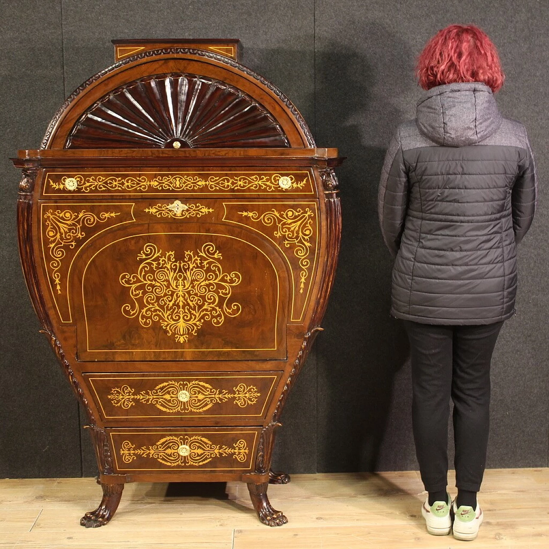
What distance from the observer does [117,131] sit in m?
2.27

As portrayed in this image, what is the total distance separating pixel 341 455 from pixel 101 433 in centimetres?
109

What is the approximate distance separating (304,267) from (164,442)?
2.69 feet

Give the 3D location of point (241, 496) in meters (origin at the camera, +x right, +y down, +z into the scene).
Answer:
(-0.13, 0.90, 2.74)

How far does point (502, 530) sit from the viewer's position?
2471 mm

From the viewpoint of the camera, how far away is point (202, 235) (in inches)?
89.4

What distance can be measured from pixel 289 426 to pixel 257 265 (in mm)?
963

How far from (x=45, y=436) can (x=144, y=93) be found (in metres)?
1.57

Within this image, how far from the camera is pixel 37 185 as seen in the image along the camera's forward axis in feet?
7.34

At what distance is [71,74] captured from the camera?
2730 mm

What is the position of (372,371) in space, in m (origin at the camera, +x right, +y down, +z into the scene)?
(0.43, 0.42, 2.94)

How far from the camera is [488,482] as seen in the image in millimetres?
2857

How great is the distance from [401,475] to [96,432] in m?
1.33

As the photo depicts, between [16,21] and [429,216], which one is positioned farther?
[16,21]

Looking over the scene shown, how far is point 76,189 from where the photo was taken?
7.36 ft

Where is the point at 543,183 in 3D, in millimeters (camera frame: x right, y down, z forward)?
(1124, -379, 2832)

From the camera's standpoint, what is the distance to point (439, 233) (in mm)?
2227

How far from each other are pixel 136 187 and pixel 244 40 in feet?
2.89

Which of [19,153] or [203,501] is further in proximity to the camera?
[203,501]

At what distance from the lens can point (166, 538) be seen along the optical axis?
2.44m

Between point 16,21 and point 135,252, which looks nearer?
point 135,252
